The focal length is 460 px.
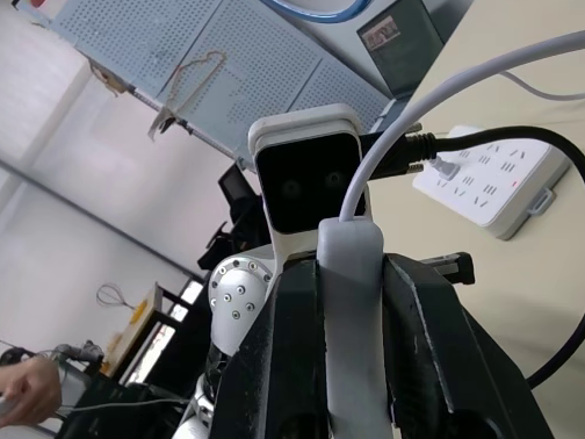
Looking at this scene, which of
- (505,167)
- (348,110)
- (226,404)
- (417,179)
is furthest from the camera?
(417,179)

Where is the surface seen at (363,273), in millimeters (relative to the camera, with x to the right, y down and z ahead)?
(15, 11, 95)

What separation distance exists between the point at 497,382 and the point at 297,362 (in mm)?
27

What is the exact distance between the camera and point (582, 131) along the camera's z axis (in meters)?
0.370

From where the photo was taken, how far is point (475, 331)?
6.7 centimetres

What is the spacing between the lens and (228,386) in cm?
6.4

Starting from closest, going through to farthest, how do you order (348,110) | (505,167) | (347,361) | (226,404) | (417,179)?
1. (226,404)
2. (347,361)
3. (348,110)
4. (505,167)
5. (417,179)

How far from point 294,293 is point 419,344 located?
2.2cm

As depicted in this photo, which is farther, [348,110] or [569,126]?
[569,126]

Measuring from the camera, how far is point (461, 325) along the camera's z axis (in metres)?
0.067

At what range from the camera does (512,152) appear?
0.388 m

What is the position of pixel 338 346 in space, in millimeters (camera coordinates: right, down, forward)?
(10, 27, 97)

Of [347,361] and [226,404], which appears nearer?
[226,404]

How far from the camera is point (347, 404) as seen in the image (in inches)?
3.92

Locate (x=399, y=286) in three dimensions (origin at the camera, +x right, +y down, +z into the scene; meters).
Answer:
(0.019, 0.012, 0.082)

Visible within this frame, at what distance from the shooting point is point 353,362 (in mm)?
98

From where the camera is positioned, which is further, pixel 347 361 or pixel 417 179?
pixel 417 179

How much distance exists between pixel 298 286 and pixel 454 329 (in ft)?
0.088

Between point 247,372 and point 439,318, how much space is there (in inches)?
1.15

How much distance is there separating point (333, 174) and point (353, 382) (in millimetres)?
102

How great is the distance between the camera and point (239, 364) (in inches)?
2.66

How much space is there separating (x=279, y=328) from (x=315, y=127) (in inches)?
4.89

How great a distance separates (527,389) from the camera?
0.197 feet
